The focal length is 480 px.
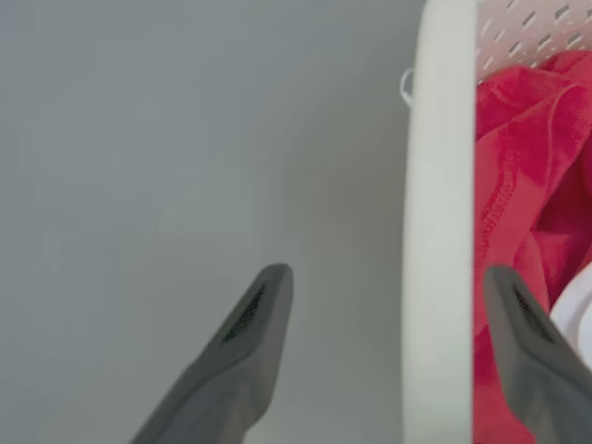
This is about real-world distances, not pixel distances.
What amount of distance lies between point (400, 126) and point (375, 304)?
0.09 meters

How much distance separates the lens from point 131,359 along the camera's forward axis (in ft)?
0.75

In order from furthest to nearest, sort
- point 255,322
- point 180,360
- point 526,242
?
point 180,360
point 526,242
point 255,322

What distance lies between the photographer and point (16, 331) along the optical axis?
0.23 m

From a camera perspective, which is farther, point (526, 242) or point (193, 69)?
point (193, 69)

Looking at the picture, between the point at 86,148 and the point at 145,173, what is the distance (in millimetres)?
30

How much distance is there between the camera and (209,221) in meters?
0.23

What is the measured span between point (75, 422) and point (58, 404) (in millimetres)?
11

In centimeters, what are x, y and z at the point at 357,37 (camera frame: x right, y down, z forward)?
(3.1, -9.2, 24.1)

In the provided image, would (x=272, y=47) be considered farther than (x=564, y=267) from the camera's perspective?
Yes

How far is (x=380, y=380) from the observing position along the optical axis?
0.22 metres

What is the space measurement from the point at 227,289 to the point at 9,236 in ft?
0.34

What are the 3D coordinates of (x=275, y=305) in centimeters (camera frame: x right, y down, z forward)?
(-0.4, 1.6, 9.2)

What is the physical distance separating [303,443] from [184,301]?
0.09 m

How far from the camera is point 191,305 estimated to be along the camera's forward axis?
0.23 metres

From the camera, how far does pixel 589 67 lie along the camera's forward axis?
0.454 ft

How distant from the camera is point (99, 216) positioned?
0.24 meters

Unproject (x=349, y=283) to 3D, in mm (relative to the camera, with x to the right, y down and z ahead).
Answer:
(25, 29, 225)

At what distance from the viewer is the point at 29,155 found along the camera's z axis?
243mm

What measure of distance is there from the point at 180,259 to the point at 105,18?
4.84 inches

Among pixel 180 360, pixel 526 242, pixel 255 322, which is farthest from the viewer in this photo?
pixel 180 360

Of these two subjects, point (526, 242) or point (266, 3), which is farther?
point (266, 3)

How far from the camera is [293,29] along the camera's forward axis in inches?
9.60
